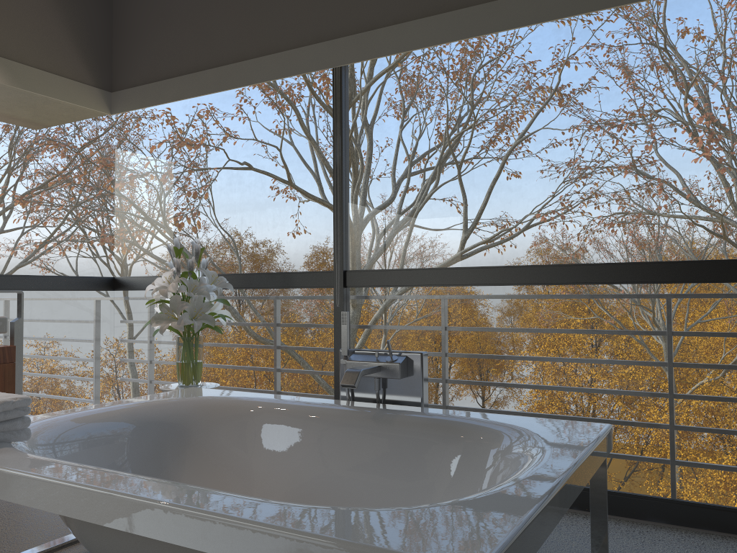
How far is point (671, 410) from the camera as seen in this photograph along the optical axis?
5418mm

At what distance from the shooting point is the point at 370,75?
56.1 feet

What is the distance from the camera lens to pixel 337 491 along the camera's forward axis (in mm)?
2387

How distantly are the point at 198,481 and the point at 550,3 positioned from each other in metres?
2.58

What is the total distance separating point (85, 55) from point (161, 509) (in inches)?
144

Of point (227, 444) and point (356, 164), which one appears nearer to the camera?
point (227, 444)

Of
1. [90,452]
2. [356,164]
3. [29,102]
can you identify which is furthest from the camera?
[356,164]

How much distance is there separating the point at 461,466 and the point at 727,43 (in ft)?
12.6

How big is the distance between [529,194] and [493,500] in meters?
3.57

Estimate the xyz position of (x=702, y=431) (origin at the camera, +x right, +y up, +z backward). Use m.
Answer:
(2.80, -1.35, -5.35)

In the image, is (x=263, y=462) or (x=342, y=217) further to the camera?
(x=342, y=217)

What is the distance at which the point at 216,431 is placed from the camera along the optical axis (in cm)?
272

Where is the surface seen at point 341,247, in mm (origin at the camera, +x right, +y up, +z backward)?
(-144, 122, -3417)

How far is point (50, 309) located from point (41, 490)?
5.05 metres

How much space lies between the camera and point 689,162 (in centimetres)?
424

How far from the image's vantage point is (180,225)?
12.6 meters

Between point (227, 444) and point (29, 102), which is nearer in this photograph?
point (227, 444)

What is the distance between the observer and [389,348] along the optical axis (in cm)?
261

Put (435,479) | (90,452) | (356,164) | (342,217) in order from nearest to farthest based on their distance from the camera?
(435,479) → (90,452) → (342,217) → (356,164)

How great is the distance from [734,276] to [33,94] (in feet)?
30.7

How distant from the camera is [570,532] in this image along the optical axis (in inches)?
100

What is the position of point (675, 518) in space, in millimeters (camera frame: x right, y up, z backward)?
(1256, -1017, -2612)

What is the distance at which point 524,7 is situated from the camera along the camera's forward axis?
2941mm
